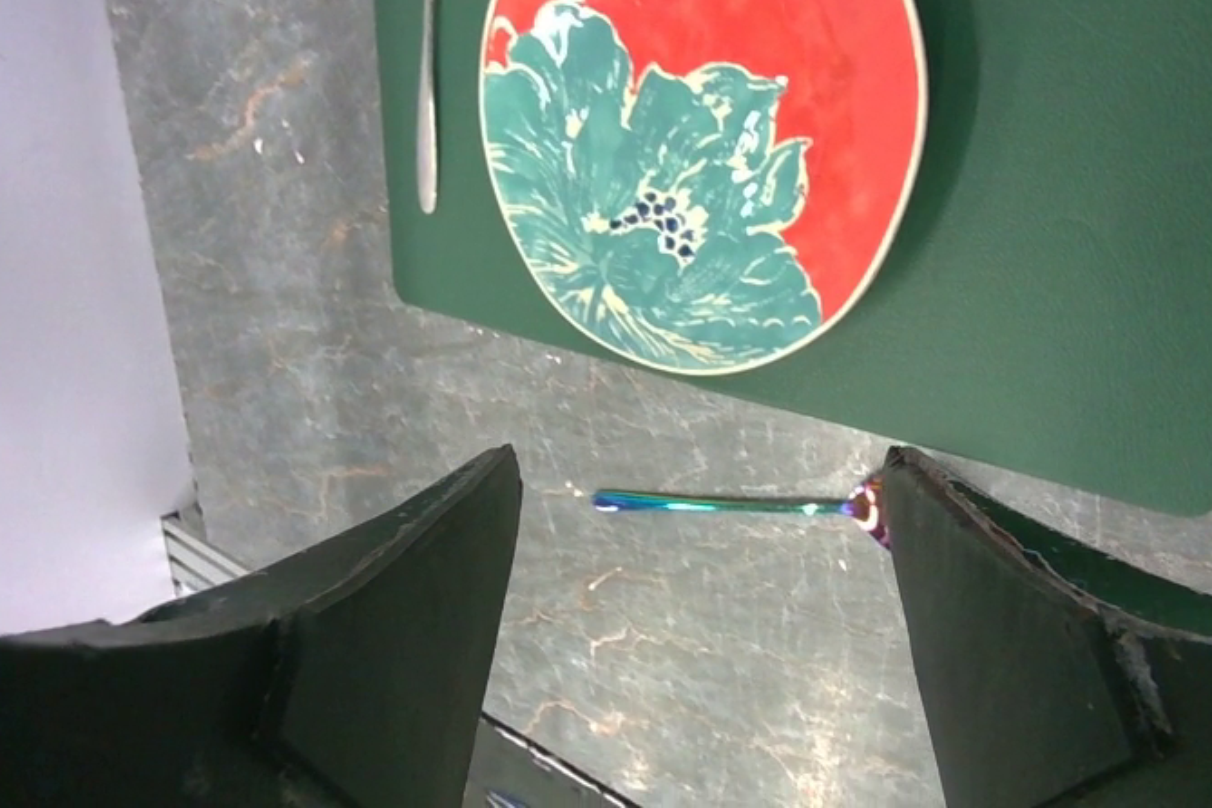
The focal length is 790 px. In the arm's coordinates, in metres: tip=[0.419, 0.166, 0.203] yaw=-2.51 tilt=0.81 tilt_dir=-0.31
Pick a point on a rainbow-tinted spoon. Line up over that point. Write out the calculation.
Rainbow-tinted spoon: at (613, 500)
Spot straight below the gripper: (961, 309)
Error right in the image ≈ -0.182 m
Error up in the image ≈ -0.126 m
Image right, in the arm's axes = (cos(yaw), sin(yaw)) = (cos(-2.51), sin(-2.51)) = (-0.807, -0.590)
Image up, in the arm's axes = (-sin(yaw), cos(yaw)) = (0.590, -0.807)
Move = error right · image right + error up · image up = -0.182 · (-0.807, -0.590) + (-0.126) · (0.590, -0.807) = (0.073, 0.209) m
New position = tip + move = (0.419, 0.166) + (0.073, 0.209) = (0.492, 0.375) m
Distance to move = √(0.073² + 0.209²) = 0.221 m
Already lined up (within 0.02 m)? 0.221 ≥ 0.02, so no
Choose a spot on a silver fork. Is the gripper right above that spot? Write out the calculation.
Silver fork: at (432, 154)
Spot straight below the gripper: (961, 309)
Error right in the image ≈ -0.297 m
Error up in the image ≈ 0.061 m
Image right, in the arm's axes = (cos(yaw), sin(yaw)) = (cos(-2.51), sin(-2.51)) = (-0.807, -0.590)
Image up, in the arm's axes = (-sin(yaw), cos(yaw)) = (0.590, -0.807)
Move = error right · image right + error up · image up = -0.297 · (-0.807, -0.590) + 0.061 · (0.590, -0.807) = (0.276, 0.126) m
New position = tip + move = (0.419, 0.166) + (0.276, 0.126) = (0.695, 0.292) m
Distance to move = √(0.276² + 0.126²) = 0.303 m
Lined up (within 0.02 m)? 0.303 ≥ 0.02, so no
